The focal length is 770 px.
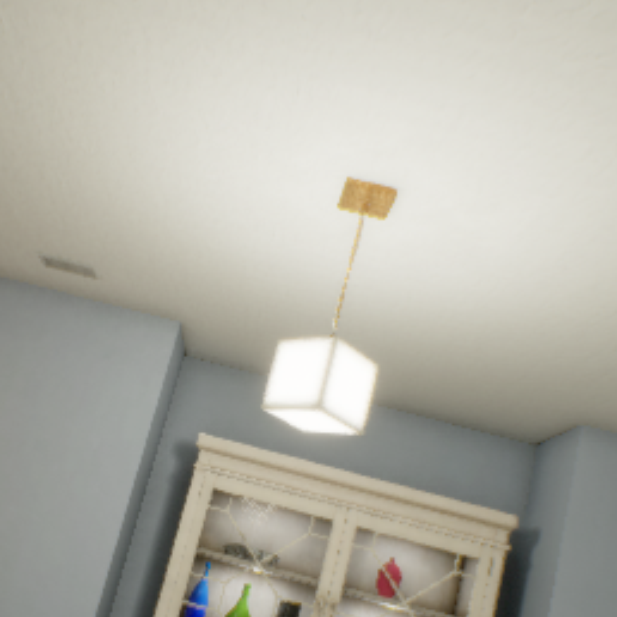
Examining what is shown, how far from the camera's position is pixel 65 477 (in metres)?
3.32

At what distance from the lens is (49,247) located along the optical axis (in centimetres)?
318

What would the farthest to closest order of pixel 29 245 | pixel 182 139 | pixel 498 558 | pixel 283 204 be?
1. pixel 498 558
2. pixel 29 245
3. pixel 283 204
4. pixel 182 139

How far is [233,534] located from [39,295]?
1.52 m

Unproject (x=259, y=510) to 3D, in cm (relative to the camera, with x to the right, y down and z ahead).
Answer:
(-26, 104, 378)

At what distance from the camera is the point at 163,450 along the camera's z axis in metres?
3.93

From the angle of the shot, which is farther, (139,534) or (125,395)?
(139,534)

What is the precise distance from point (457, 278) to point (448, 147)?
0.70 meters

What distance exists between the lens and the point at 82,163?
2.50 meters

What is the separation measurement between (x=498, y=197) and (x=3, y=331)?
240 cm

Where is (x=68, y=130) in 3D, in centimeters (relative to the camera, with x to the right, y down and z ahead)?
(-73, -51, 233)

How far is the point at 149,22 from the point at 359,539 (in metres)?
2.73

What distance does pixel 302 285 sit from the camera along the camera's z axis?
9.79 feet

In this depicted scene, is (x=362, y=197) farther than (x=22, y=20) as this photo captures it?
Yes

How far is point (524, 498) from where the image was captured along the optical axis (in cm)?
408

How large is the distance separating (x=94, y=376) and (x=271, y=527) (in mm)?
1166

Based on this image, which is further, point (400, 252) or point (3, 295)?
point (3, 295)

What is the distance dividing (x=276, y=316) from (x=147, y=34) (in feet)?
5.28

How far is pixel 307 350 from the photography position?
2.05m

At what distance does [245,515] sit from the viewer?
3.76 meters

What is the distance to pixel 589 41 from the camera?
1669 millimetres

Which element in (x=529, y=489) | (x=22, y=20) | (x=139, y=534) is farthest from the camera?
(x=529, y=489)

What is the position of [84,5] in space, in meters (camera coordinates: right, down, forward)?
(-0.53, -0.67, 1.85)
